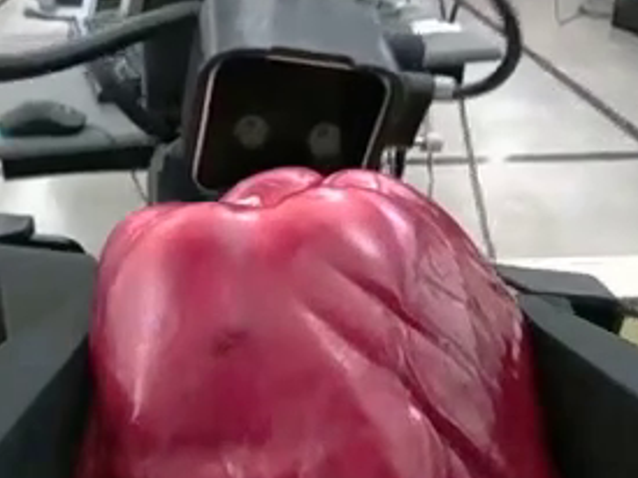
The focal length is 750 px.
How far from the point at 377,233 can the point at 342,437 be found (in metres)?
0.023

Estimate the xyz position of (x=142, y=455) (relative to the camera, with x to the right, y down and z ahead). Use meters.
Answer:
(-0.018, 0.022, 0.077)

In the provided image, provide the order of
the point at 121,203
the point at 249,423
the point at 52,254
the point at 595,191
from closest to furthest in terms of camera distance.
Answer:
the point at 249,423
the point at 52,254
the point at 121,203
the point at 595,191

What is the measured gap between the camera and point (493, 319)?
92mm

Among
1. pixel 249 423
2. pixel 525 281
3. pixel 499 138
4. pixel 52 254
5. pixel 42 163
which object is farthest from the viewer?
pixel 499 138

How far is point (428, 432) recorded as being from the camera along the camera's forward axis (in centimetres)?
7.9

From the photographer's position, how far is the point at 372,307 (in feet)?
0.271

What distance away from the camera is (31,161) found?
3.215 ft

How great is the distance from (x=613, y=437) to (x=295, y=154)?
119 millimetres

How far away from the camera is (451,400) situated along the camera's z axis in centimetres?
8.2

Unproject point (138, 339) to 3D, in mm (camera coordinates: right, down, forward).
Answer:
(-20, 11, 81)

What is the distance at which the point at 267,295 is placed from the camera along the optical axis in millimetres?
82

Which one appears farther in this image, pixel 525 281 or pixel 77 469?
pixel 525 281

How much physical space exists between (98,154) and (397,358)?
98.0cm

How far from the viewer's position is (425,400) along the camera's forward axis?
8.1 centimetres

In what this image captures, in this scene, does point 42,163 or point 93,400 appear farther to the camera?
point 42,163

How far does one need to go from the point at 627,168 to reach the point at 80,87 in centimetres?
262.9

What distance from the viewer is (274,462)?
0.251ft

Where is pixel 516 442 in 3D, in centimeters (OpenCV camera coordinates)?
(2.1, 2.2, 8.5)

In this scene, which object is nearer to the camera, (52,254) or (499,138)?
(52,254)

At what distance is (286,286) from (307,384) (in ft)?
0.035

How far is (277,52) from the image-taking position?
0.165 m
